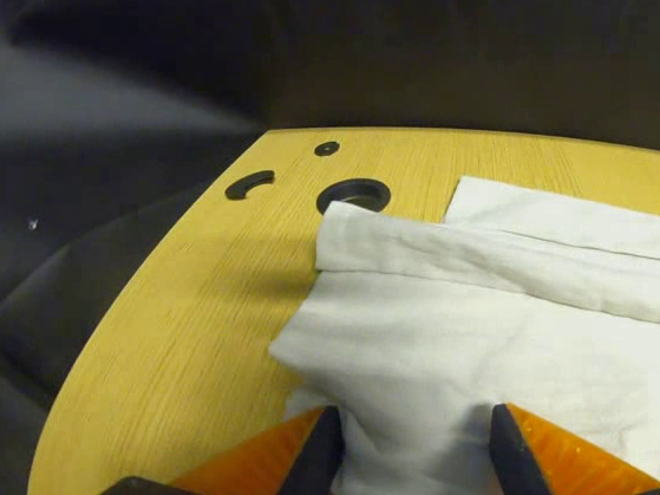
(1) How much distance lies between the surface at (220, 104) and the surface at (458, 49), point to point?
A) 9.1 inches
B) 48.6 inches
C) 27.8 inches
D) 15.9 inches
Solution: A)
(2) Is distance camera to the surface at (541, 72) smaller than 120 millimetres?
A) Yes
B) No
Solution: B)
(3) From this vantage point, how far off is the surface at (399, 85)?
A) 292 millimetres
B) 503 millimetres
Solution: A)
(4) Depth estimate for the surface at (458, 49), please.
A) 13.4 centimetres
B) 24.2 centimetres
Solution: B)
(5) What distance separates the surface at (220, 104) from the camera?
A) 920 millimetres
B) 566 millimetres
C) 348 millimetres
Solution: C)
